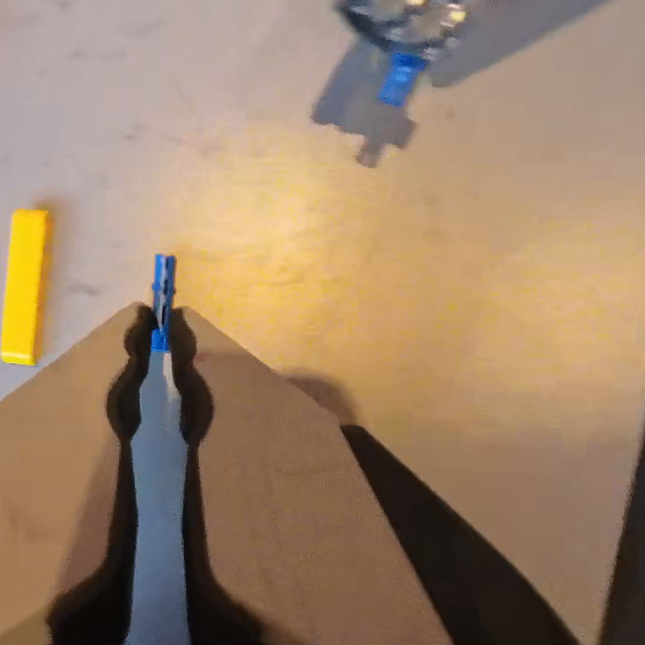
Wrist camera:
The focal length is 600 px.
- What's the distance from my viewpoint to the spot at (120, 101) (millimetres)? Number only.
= 151
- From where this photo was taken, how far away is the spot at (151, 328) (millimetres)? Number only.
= 129
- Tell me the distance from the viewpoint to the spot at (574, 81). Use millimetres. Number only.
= 164
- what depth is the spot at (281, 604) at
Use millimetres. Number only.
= 68
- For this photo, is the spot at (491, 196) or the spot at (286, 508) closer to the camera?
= spot at (286, 508)
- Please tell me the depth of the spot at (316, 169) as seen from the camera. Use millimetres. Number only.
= 157
